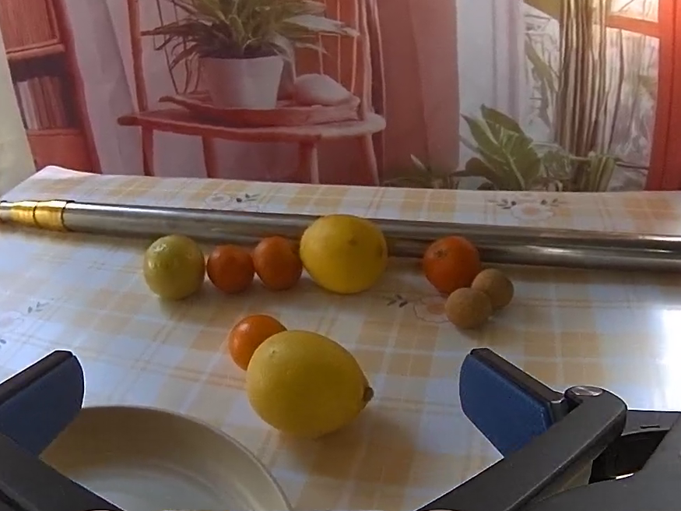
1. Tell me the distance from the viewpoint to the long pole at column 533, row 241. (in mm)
391 millimeters
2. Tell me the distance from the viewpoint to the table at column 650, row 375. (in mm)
283 millimeters
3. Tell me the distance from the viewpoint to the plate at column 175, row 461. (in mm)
277 millimeters
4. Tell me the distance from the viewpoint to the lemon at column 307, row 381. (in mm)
274 millimeters
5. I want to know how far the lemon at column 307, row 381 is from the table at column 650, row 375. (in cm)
20.7 centimeters
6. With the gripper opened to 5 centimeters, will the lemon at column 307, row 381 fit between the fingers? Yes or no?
no
